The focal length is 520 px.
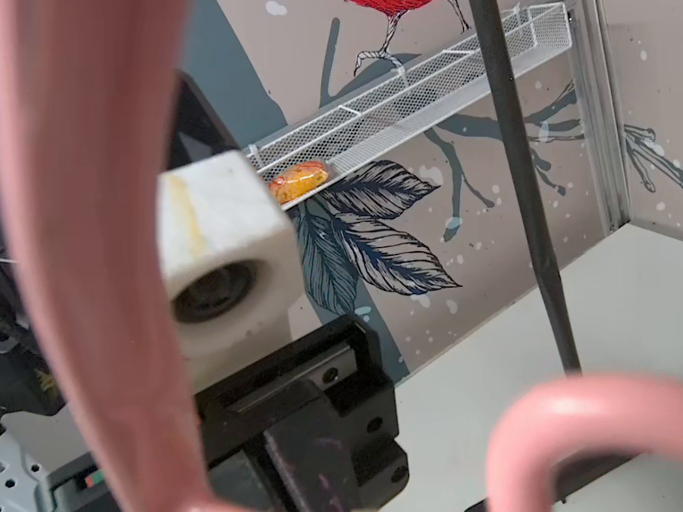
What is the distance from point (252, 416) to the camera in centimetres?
14.6

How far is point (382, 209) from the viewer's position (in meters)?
0.77

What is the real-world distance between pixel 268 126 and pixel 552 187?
1.558 feet

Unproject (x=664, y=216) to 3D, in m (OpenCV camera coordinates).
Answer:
(0.542, -0.063, 0.804)

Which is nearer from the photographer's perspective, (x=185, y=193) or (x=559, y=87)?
(x=185, y=193)

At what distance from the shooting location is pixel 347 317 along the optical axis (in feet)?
0.58

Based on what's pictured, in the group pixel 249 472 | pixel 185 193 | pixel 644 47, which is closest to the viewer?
pixel 185 193

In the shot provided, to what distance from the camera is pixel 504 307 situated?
2.899 ft

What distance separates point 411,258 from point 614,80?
415mm

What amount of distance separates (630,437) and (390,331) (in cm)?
79.7

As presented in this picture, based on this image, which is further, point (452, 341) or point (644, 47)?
point (452, 341)

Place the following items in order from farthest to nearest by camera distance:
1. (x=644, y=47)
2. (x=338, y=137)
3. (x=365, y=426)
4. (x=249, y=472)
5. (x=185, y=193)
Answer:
(x=644, y=47)
(x=338, y=137)
(x=365, y=426)
(x=249, y=472)
(x=185, y=193)

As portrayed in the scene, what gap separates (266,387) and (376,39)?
63.5 cm

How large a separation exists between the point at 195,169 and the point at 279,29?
2.054 ft

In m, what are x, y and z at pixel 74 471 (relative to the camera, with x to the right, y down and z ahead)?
(-0.068, 0.053, 0.142)

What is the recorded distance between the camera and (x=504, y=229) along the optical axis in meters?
0.84

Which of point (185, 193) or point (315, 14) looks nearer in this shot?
point (185, 193)

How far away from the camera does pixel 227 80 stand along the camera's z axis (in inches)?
26.52

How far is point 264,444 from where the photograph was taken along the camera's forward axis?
5.56 inches

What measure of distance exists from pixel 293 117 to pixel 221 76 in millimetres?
95

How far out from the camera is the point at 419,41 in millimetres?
727

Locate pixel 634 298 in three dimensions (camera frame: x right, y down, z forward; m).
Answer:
(0.418, 0.056, 0.680)

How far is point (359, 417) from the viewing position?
17.3cm
